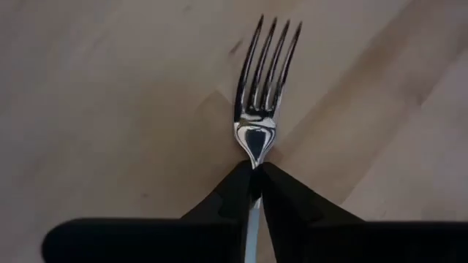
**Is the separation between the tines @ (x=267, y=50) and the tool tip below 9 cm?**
yes

